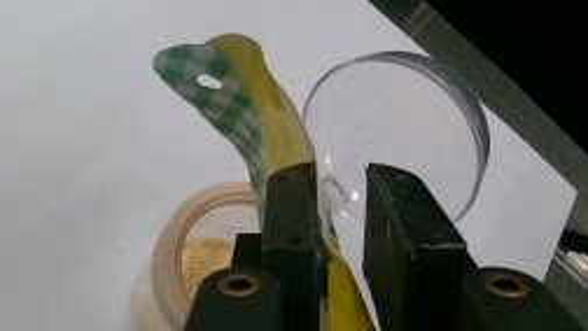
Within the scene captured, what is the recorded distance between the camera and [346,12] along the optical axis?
455mm

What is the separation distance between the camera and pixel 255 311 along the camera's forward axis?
67 mm

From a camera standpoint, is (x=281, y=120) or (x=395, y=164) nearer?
(x=281, y=120)

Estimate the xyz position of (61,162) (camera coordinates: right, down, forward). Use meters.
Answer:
(-0.138, -0.002, 0.300)

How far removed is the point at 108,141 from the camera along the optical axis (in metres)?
0.32

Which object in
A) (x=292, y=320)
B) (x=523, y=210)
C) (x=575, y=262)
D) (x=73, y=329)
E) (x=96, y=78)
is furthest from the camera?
(x=575, y=262)

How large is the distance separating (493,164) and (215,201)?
0.984 ft

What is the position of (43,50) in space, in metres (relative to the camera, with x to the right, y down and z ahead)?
(-0.160, -0.073, 0.327)

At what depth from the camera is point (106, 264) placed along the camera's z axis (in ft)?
0.93

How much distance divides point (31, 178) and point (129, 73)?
0.318ft

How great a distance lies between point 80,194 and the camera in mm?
296

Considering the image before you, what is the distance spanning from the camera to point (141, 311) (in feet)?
0.92

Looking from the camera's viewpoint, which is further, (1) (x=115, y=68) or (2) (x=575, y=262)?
(2) (x=575, y=262)

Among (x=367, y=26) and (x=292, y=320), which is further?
(x=367, y=26)

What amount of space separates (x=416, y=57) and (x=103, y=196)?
0.20m

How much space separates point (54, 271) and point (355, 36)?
30.5 cm

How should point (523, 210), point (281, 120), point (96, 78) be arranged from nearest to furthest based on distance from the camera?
point (281, 120) < point (96, 78) < point (523, 210)

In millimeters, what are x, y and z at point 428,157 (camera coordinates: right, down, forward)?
(54, -3, 204)

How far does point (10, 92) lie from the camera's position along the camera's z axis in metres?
0.31

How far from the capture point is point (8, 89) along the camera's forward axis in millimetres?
307

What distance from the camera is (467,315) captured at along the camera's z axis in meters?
0.07

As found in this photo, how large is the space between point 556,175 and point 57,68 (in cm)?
42.3

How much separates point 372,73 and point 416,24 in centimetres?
129.1
